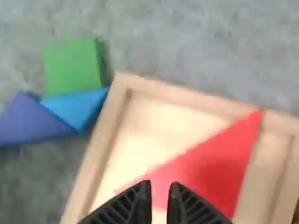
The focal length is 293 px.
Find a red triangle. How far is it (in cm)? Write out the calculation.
Pixel: (208, 166)
Edge pixels: (197, 146), (234, 212)
Size in pixels = √((234 − 197)² + (212 − 146)²) = 76 px
Physical size ≈ 4.2 cm
Depth = focal length × physical size ÷ size in pixels = 293 × 4.2 ÷ 76 = 16.2 cm
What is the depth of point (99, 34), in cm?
19.6
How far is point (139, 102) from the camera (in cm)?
18.2
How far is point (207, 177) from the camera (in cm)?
16.4
